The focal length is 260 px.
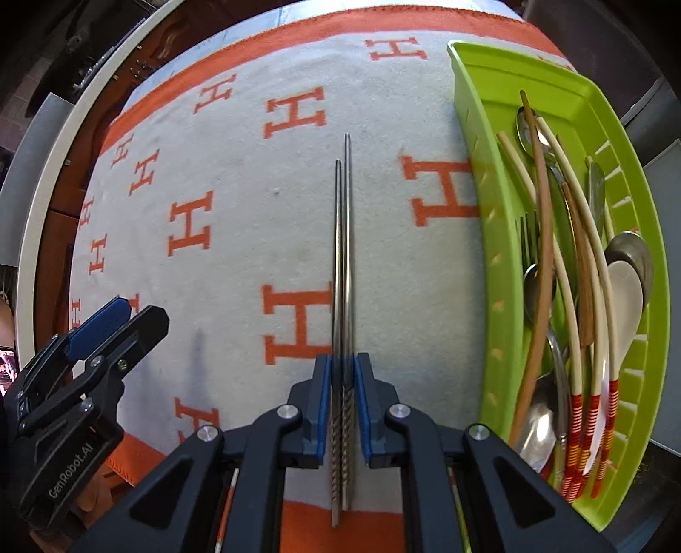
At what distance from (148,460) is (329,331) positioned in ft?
0.771

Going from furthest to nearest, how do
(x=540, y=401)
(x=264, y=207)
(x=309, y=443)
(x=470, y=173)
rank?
(x=264, y=207), (x=470, y=173), (x=540, y=401), (x=309, y=443)

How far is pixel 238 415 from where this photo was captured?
0.465 ft

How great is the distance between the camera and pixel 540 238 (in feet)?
0.309

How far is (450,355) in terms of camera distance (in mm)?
120

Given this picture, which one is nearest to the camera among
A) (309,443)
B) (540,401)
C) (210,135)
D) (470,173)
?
(309,443)

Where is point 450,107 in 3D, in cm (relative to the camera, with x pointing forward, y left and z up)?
(12.9, -7.2, 12.3)

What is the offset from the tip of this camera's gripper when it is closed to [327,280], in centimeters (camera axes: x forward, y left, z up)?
(0.7, 0.8, 4.3)

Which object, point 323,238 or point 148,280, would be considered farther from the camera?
point 148,280

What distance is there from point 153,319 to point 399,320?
12.6 centimetres

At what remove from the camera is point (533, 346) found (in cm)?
8.8

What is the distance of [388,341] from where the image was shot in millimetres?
127

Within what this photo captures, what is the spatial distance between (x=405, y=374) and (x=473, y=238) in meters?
0.079

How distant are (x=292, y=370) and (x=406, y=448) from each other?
0.085 meters

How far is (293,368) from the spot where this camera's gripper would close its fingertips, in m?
0.029

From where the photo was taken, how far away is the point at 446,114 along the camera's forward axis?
5.09 inches

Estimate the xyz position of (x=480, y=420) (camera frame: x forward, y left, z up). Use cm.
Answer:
(10.9, -7.2, -6.6)

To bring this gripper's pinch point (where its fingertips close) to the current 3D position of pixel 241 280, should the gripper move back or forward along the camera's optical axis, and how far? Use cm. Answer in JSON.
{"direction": "forward", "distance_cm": 1.9}

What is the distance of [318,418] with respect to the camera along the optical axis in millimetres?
77

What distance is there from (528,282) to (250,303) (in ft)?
0.492

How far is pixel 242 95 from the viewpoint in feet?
0.549

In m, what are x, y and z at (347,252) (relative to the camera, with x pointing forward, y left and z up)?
(0.134, -0.003, 0.021)

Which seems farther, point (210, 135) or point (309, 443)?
point (210, 135)

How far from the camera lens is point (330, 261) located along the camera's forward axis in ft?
0.449

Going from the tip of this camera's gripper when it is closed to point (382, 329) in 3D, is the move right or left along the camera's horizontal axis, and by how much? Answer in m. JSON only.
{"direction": "right", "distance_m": 0.019}

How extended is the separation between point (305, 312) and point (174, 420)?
0.470ft

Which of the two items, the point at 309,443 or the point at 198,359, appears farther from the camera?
the point at 198,359
